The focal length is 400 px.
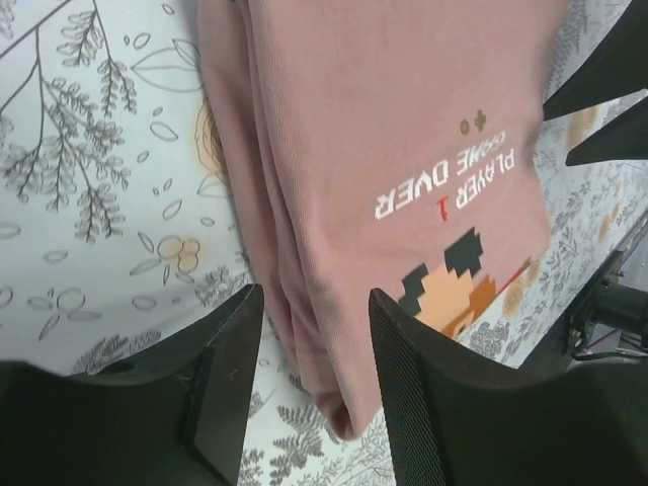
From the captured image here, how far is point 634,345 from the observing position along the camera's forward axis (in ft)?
1.809

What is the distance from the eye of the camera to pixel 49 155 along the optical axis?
0.386ft

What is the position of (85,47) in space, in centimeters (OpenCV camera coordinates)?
(-6.9, -6.0, 11.7)

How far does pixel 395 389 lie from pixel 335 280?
0.074 meters

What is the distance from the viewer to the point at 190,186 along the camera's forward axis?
14.8cm

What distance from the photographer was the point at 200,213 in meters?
0.154

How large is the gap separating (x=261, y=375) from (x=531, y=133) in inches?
9.30

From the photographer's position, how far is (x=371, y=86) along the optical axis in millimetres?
161

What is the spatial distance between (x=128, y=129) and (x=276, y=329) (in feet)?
0.357

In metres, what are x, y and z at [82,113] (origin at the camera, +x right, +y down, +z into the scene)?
(-0.072, -0.041, 0.121)

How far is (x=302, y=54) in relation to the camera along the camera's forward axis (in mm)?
135

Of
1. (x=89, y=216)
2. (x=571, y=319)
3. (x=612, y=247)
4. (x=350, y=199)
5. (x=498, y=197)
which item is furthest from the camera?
(x=612, y=247)

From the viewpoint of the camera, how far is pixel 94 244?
13.2 centimetres

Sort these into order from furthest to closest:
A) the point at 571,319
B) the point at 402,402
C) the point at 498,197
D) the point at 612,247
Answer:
the point at 612,247
the point at 571,319
the point at 498,197
the point at 402,402

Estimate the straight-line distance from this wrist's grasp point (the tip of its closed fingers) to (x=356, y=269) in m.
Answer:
0.033

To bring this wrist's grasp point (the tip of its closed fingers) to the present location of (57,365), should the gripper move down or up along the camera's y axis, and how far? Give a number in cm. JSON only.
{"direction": "down", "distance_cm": 2.2}

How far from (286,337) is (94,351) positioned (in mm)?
82

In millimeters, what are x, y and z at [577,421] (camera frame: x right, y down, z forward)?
(23, 15, 34)

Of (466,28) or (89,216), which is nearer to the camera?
(89,216)

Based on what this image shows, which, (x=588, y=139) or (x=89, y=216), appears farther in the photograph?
(x=588, y=139)

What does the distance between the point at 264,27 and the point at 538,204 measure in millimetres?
258

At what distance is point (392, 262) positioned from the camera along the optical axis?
19.0 cm

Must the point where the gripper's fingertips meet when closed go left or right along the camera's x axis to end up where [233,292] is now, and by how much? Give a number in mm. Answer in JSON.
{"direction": "left", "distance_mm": 34}

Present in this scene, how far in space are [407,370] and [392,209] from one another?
11.0 centimetres

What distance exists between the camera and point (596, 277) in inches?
22.11

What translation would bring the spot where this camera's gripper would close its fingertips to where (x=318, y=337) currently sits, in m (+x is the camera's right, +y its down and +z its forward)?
(0.002, 0.023, 0.028)
